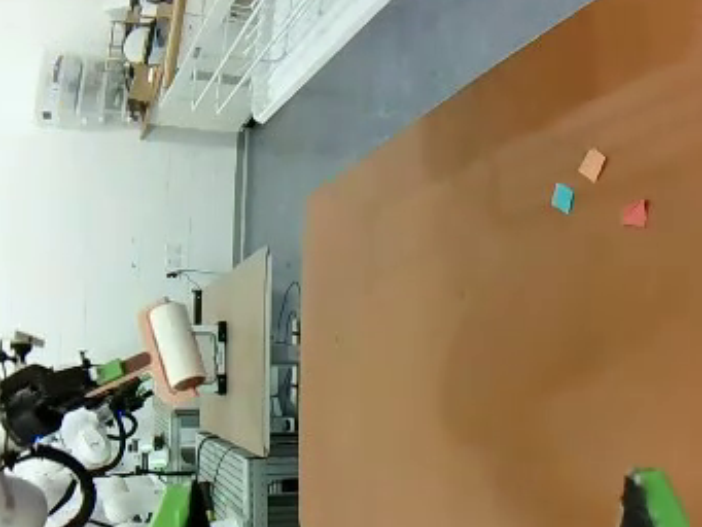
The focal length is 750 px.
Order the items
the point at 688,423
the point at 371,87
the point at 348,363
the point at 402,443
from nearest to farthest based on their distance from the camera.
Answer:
the point at 688,423
the point at 402,443
the point at 348,363
the point at 371,87

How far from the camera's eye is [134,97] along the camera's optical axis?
11.619 ft

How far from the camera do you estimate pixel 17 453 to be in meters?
0.909

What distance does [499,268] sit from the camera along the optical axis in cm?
69.0

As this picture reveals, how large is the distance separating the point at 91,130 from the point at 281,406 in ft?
7.419

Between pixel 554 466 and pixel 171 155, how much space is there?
343.3 centimetres

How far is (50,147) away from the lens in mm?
3475

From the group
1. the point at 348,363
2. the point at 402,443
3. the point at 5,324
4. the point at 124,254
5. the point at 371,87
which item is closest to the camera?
the point at 402,443

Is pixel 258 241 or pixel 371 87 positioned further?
pixel 258 241

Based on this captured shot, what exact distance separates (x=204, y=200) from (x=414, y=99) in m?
1.627

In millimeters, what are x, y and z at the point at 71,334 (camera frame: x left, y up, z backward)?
(1350, -323, -3406)

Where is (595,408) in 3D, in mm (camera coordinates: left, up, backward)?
(-186, -110, -539)

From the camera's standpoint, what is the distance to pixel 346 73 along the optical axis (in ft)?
10.162

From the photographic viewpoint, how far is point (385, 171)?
3.191 feet

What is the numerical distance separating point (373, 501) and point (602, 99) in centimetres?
59.9

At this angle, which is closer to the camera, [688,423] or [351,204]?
[688,423]

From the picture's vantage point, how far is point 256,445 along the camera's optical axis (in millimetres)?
1876

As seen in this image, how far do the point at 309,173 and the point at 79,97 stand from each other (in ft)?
4.215

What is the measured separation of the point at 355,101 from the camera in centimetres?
296.8

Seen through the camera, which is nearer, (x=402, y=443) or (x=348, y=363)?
(x=402, y=443)

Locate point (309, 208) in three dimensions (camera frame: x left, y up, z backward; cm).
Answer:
(7.1, 9.3, -127.3)

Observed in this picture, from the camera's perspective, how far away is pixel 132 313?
3559mm

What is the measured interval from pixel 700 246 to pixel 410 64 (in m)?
2.240
